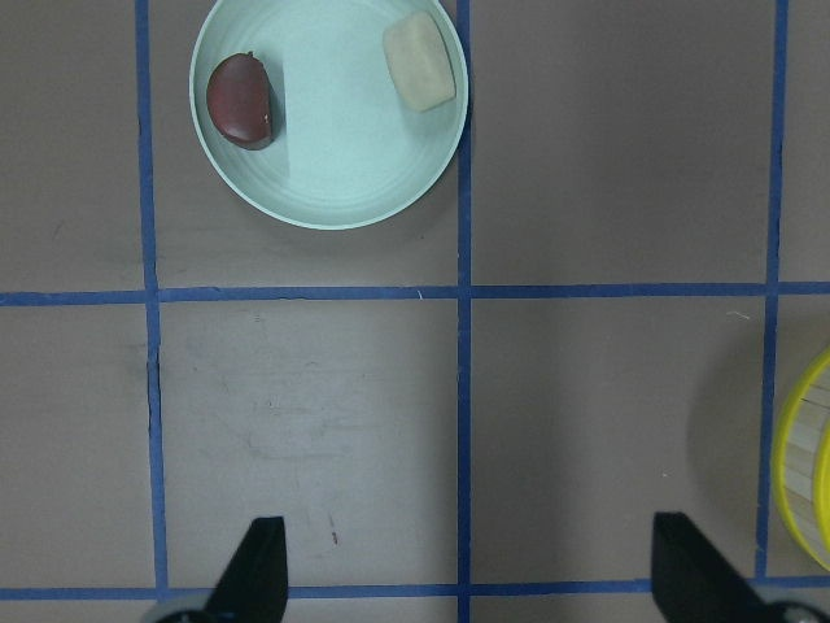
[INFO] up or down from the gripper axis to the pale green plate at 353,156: up
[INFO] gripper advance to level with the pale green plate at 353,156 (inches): 12.1
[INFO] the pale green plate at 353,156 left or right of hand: left
